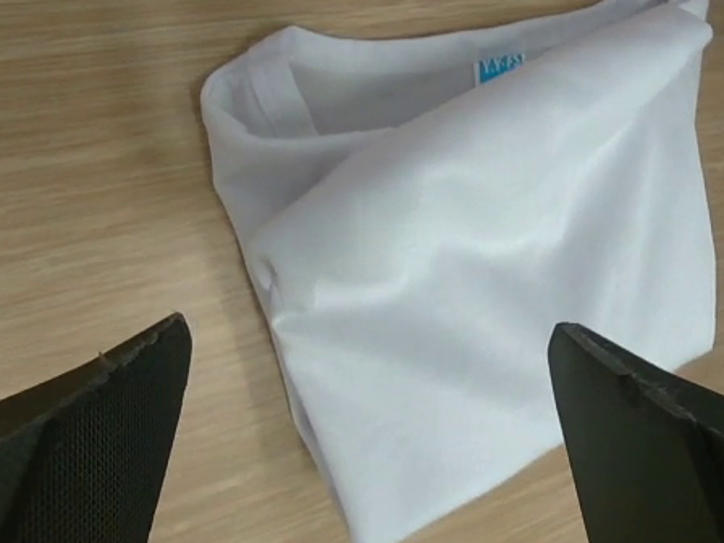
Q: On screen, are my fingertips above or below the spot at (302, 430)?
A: above
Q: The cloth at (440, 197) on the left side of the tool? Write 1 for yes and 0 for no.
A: 0
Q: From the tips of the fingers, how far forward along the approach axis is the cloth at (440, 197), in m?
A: 0.066
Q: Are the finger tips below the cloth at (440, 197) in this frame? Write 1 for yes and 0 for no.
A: 1
